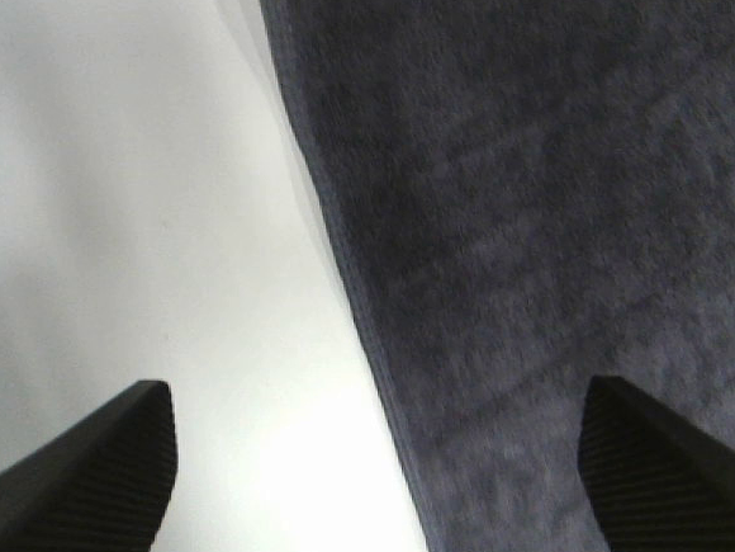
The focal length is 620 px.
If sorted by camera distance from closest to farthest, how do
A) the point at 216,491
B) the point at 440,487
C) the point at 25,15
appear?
the point at 25,15 < the point at 216,491 < the point at 440,487

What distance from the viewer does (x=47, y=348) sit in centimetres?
17.2

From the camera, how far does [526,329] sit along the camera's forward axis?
23.1cm

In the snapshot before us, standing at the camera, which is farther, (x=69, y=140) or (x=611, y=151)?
(x=611, y=151)

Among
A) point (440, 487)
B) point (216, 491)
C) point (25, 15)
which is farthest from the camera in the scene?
point (440, 487)

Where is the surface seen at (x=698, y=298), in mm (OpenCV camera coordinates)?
(140, 10, 264)

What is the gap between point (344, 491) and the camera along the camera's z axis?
0.688ft

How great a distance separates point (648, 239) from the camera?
0.819ft

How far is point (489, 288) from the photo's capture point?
0.223 m

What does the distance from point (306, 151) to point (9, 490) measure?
0.132m

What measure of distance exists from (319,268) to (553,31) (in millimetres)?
121

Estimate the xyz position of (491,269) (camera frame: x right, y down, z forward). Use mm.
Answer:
(44, -2, 223)

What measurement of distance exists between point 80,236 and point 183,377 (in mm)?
49

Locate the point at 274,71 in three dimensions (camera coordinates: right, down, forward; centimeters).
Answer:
(-2.8, -6.1, 18.7)

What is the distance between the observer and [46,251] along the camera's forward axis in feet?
0.555

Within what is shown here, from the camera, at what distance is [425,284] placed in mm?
213

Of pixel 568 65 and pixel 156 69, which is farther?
pixel 568 65

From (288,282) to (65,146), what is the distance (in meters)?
0.072

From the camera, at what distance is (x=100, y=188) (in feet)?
0.566

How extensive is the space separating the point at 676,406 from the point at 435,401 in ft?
0.380

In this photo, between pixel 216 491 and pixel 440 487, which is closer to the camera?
pixel 216 491

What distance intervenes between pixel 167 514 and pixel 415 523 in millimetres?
84

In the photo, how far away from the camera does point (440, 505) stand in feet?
0.737
